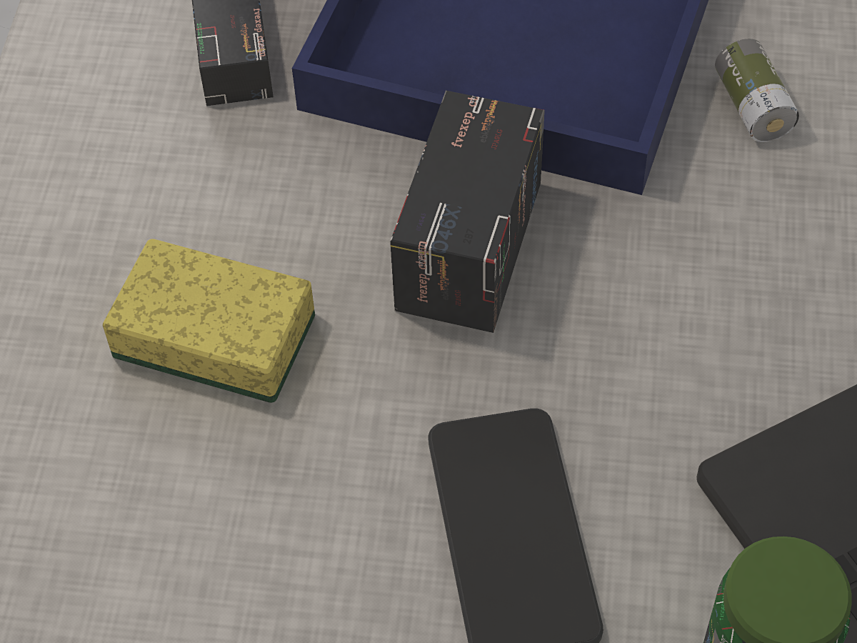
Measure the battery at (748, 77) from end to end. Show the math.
True span ≈ 6.9 cm
Edge pixels: (730, 43), (781, 136)
Span in the image = √((781 − 730)² + (136 − 43)²) = 106 px
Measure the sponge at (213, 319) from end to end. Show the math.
True span ≈ 11.0 cm
Edge pixels: (119, 293), (301, 345)
Span in the image = √((301 − 119)² + (345 − 293)²) = 189 px
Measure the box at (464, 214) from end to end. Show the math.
True span ≈ 13.6 cm
Edge pixels: (431, 318), (500, 102)
Span in the image = √((500 − 431)² + (318 − 102)²) = 227 px
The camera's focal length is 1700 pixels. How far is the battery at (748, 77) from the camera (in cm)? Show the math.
Depth = focal length × true span ÷ span in the image = 1700 × 6.9 ÷ 106 = 110.7 cm
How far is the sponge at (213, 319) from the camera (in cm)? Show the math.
Depth = focal length × true span ÷ span in the image = 1700 × 11.0 ÷ 189 = 98.9 cm
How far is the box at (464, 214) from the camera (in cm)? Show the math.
Depth = focal length × true span ÷ span in the image = 1700 × 13.6 ÷ 227 = 101.9 cm
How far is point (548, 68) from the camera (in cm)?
112.5
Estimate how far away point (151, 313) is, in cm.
98.2
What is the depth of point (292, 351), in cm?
99.2
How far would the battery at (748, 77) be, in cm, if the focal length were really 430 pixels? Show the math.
Depth = focal length × true span ÷ span in the image = 430 × 6.9 ÷ 106 = 28.0 cm
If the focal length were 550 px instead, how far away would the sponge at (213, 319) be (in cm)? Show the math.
Depth = focal length × true span ÷ span in the image = 550 × 11.0 ÷ 189 = 32.0 cm
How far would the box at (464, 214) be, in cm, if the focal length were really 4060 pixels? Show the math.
Depth = focal length × true span ÷ span in the image = 4060 × 13.6 ÷ 227 = 243.2 cm
